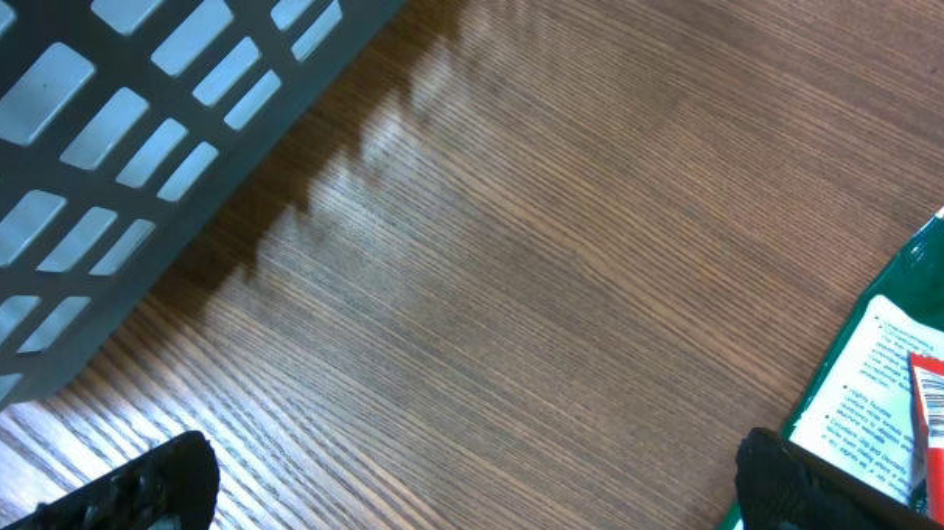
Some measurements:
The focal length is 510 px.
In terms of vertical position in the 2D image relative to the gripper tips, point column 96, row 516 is further down.
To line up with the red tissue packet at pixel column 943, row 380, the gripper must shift right.
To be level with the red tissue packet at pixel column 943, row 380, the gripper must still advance 9.3 centimetres.
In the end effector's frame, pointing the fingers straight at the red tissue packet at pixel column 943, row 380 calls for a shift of 18.7 centimetres to the right and 5.2 centimetres down.
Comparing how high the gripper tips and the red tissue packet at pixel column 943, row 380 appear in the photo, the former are lower.
